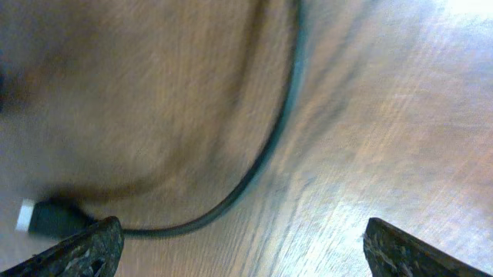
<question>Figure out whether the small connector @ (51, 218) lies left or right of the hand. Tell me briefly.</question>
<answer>The lateral correction needed for the small connector @ (51, 218) is to the left.</answer>
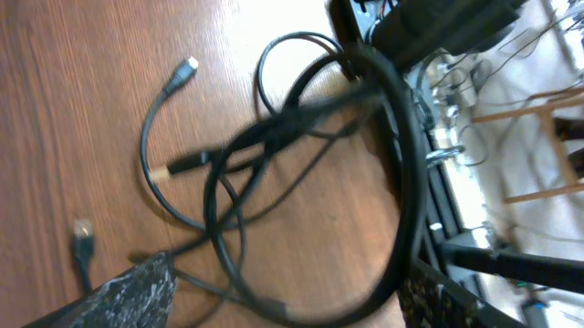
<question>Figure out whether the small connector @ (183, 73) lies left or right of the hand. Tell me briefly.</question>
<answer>The lateral correction needed for the small connector @ (183, 73) is to the left.</answer>
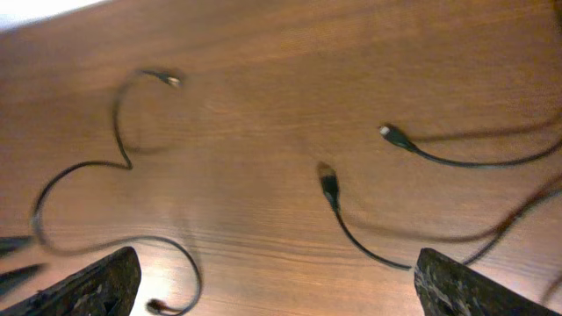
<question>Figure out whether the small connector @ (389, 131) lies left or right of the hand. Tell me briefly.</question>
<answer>The lateral correction needed for the small connector @ (389, 131) is to the right.</answer>
